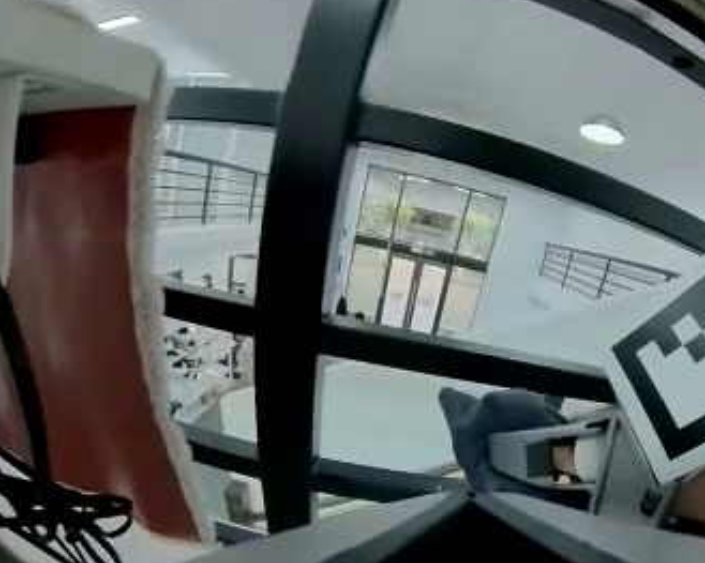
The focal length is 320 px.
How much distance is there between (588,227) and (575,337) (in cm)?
523.8

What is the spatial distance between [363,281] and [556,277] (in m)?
4.679

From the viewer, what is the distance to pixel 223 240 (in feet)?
15.141

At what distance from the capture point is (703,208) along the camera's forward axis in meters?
2.315

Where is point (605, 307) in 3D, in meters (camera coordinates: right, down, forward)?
(1.454, 0.106, 1.510)

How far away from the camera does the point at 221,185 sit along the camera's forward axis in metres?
5.077

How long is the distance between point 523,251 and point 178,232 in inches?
275.03

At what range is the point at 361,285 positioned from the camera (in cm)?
846.7

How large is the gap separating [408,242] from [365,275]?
1346 millimetres

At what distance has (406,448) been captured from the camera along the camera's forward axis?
194.3cm

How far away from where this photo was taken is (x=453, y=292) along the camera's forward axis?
795.7 centimetres

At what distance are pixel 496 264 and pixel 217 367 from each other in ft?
20.931

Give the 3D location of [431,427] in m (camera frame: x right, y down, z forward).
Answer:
(0.462, 0.919, 1.875)

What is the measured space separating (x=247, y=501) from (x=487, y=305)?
22.931 ft

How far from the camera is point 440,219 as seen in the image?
25.431ft

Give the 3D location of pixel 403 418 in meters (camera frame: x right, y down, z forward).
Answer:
(0.288, 0.856, 1.911)

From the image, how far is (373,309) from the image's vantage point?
27.895ft

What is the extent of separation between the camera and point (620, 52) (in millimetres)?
2611
